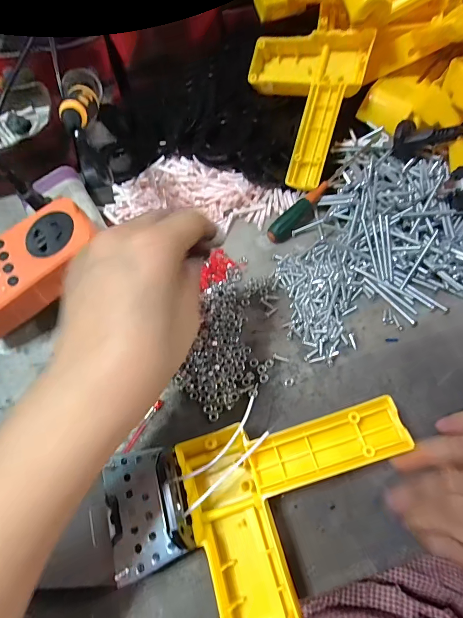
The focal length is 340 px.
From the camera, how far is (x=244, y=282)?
312 mm

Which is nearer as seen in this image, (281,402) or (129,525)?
(129,525)

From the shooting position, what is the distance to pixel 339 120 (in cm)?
36.5

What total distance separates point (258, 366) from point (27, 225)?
220mm

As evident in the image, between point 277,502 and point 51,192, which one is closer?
point 277,502

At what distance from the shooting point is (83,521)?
0.717 feet

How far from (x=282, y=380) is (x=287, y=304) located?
0.067 m

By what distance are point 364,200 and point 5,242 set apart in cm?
30.7

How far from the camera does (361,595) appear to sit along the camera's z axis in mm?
339

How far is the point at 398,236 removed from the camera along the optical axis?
308mm

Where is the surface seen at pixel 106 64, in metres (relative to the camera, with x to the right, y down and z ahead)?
(-0.140, -0.274, 0.386)

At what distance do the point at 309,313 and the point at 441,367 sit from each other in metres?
0.111

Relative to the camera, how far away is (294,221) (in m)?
0.325

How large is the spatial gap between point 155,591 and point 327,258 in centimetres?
28.1

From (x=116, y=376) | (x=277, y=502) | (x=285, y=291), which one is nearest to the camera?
(x=116, y=376)

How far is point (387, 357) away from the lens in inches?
10.88

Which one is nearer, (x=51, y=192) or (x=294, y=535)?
(x=294, y=535)

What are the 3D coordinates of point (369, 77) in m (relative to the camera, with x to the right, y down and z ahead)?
(0.137, -0.229, 0.341)

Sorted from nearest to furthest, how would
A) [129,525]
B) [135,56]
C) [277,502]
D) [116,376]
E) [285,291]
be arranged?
[116,376], [129,525], [277,502], [285,291], [135,56]

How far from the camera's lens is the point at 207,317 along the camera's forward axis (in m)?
0.289

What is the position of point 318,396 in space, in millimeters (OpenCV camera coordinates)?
(67, 67, 265)

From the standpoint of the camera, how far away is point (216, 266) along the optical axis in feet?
1.042

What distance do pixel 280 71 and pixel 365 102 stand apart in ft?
0.311
